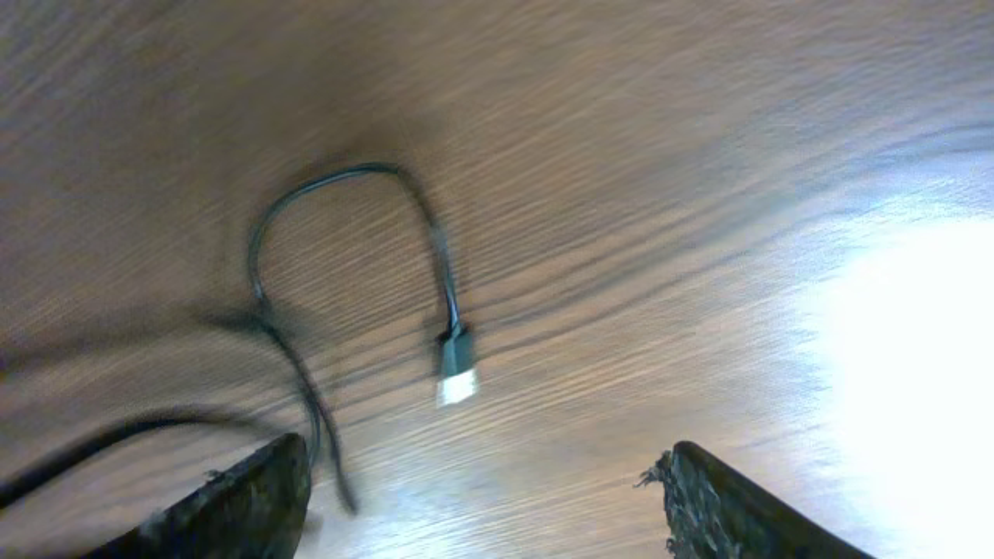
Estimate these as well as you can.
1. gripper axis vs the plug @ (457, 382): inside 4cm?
Nope
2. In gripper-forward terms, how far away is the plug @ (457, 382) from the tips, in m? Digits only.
0.099
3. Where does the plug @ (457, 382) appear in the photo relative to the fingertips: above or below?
Above
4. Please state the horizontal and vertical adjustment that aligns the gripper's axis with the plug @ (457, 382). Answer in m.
left 0.015 / down 0.054
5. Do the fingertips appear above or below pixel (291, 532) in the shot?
Above
